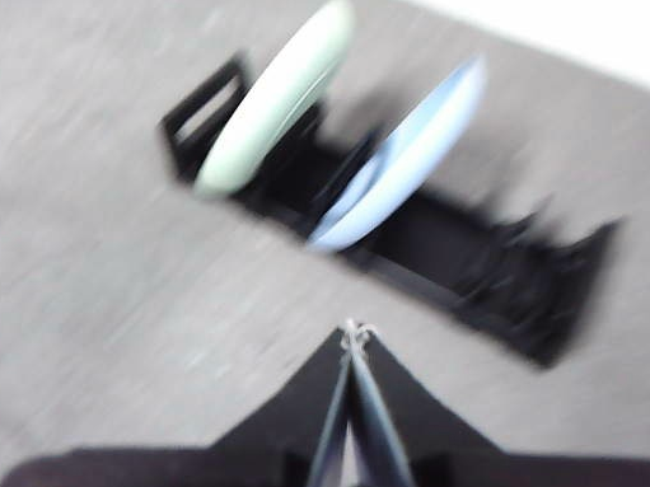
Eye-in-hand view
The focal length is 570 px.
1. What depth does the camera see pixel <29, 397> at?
46.4 centimeters.
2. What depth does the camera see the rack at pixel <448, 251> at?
53.1 centimeters.
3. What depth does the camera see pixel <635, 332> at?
49.0 centimeters.
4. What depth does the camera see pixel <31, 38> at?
70.8 centimeters.
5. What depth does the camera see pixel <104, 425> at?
45.2 centimeters.
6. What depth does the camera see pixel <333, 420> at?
10.0 centimeters.
